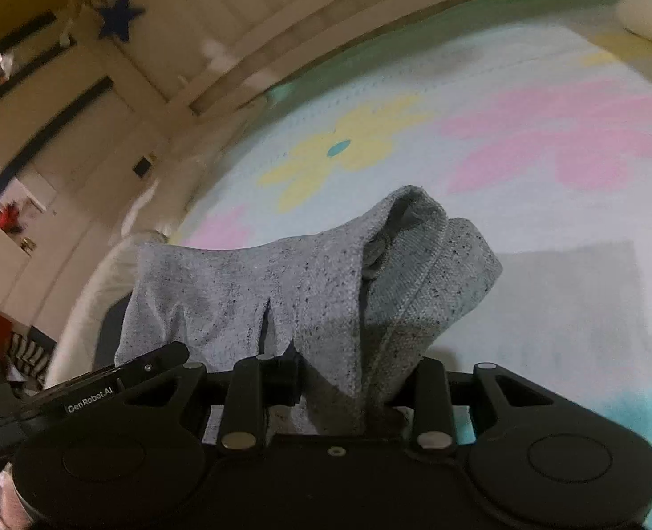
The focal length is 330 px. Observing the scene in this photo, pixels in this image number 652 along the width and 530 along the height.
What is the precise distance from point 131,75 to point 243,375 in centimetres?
159.5

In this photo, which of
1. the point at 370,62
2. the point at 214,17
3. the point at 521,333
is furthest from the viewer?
the point at 214,17

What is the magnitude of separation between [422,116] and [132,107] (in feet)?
4.16

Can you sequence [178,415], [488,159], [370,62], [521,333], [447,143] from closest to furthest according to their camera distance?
[178,415] → [521,333] → [488,159] → [447,143] → [370,62]

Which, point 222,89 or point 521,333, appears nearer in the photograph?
point 521,333

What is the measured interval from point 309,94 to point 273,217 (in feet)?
1.72

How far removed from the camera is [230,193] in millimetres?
743

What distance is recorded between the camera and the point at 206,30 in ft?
3.12

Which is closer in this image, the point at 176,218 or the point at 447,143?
the point at 447,143

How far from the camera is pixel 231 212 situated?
0.67m

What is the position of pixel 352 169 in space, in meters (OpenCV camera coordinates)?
(0.037, -0.138, 0.468)

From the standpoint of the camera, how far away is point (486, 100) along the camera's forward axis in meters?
0.38

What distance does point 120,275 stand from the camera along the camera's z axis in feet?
2.42

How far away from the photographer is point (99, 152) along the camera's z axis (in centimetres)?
101.0

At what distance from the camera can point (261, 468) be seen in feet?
0.17

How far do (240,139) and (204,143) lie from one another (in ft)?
0.53

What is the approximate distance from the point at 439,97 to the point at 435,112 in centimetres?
4.8

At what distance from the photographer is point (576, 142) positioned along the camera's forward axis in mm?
249

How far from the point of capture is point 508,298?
21.6 centimetres

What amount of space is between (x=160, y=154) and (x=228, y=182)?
66.2cm

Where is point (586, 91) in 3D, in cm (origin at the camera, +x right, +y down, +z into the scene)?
(31.2, -21.6, 27.2)

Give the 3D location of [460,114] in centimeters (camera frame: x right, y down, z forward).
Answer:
(17.9, -20.6, 39.4)

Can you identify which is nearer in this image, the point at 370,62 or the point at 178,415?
the point at 178,415
